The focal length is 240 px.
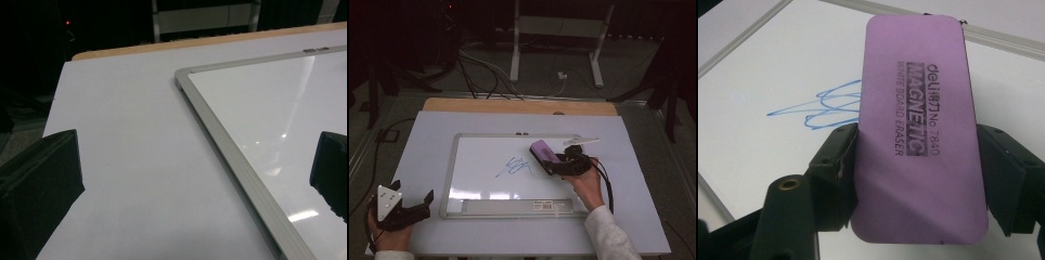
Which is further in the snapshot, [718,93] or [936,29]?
[718,93]

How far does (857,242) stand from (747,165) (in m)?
0.122

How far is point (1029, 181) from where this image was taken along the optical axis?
62 millimetres

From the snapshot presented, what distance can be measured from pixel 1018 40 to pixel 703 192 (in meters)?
0.293

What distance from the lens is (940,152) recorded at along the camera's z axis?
88mm

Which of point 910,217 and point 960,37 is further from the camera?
point 960,37

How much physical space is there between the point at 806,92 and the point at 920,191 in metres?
0.180

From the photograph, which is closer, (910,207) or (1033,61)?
(910,207)

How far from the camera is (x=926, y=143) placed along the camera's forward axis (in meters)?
0.090

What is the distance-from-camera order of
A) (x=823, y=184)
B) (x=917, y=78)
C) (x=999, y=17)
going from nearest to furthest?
(x=823, y=184)
(x=917, y=78)
(x=999, y=17)

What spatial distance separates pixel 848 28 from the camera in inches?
10.46

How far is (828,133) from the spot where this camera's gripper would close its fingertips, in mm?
104

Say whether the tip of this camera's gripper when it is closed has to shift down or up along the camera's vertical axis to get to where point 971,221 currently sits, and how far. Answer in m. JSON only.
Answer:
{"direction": "down", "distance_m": 0.026}

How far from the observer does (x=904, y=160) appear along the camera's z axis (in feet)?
0.292

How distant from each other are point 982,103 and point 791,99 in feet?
0.569

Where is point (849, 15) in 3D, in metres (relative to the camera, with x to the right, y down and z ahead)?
(-0.025, -0.133, 0.277)

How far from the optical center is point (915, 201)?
0.084 metres

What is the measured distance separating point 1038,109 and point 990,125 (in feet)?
0.115

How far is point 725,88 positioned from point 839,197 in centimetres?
26.6

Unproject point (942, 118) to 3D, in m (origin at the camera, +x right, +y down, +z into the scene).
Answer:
(0.029, -0.005, 0.093)

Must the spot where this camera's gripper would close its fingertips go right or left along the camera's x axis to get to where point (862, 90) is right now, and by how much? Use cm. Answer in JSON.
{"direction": "left", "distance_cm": 2.3}

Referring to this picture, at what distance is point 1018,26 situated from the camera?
206mm

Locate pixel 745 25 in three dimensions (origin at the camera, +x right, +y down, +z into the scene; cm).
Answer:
(-18.5, -15.4, 36.2)

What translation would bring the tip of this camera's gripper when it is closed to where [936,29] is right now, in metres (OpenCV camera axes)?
(0.014, -0.056, 0.004)

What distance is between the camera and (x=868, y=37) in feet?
0.387

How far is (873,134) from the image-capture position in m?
0.094

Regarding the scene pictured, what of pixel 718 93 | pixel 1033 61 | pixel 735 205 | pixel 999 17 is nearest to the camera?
pixel 1033 61
